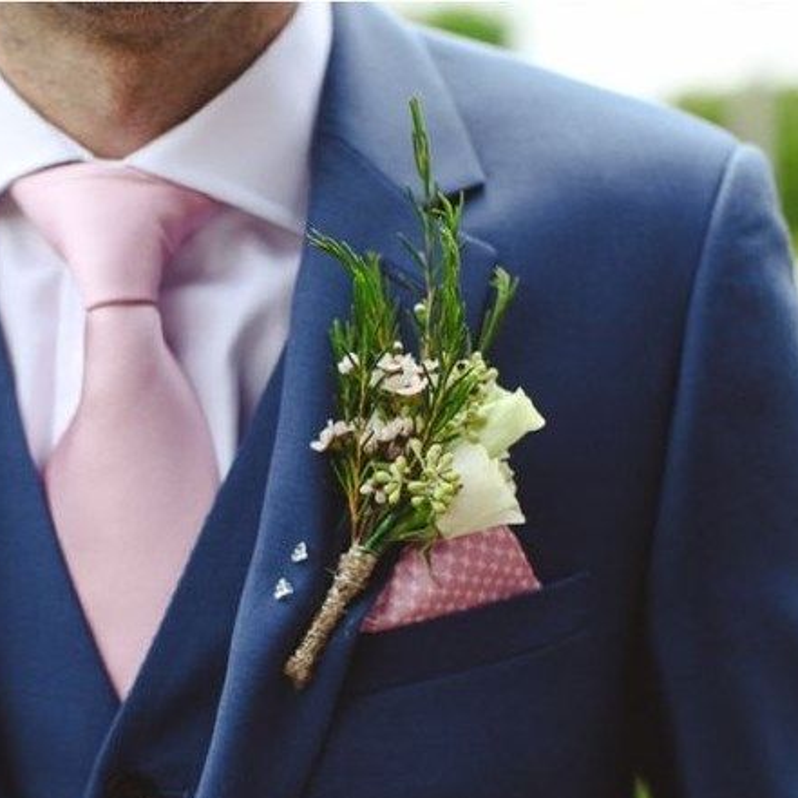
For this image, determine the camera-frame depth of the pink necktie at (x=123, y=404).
Around 0.968m.
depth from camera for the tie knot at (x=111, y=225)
Around 0.979m.
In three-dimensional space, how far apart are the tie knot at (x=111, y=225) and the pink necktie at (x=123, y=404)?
Around 0.072m.
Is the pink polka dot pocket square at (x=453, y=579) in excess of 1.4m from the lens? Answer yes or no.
No.
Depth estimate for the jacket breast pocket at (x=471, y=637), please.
Around 0.955m.
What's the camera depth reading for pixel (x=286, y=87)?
Around 0.989m.
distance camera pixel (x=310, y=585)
Around 0.930m.
